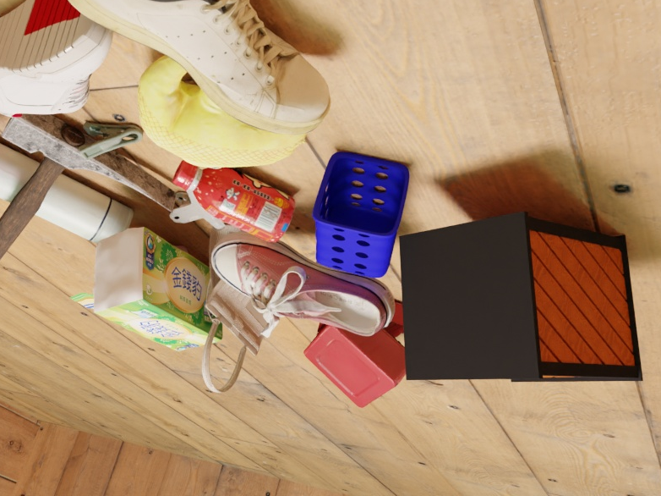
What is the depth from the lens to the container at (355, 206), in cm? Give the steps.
Edges: (372, 156), (342, 271)
True size across the line of sight ≈ 12.4 cm
Apparent size = sqrt((372 - 342)^2 + (271 - 156)^2) = 119 px
Focal length ≈ 780 px
Depth = focal length * true size / apparent size = 780 * 12.4 / 119 = 81.3 cm
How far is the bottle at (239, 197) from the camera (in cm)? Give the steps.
Edges: (172, 180), (294, 206)
True size across the line of sight ≈ 14.3 cm
Apparent size = sqrt((294 - 172)^2 + (206 - 180)^2) = 125 px
Depth = focal length * true size / apparent size = 780 * 14.3 / 125 = 89.2 cm
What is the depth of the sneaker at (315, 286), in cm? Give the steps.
Edges: (210, 254), (388, 323)
True size across the line of sight ≈ 22.0 cm
Apparent size = sqrt((388 - 210)^2 + (323 - 254)^2) = 191 px
Depth = focal length * true size / apparent size = 780 * 22.0 / 191 = 89.8 cm
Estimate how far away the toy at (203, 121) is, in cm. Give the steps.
Edges: (142, 74), (287, 156)
True size across the line of sight ≈ 16.1 cm
Apparent size = sqrt((287 - 142)^2 + (156 - 74)^2) = 167 px
Depth = focal length * true size / apparent size = 780 * 16.1 / 167 = 75.2 cm
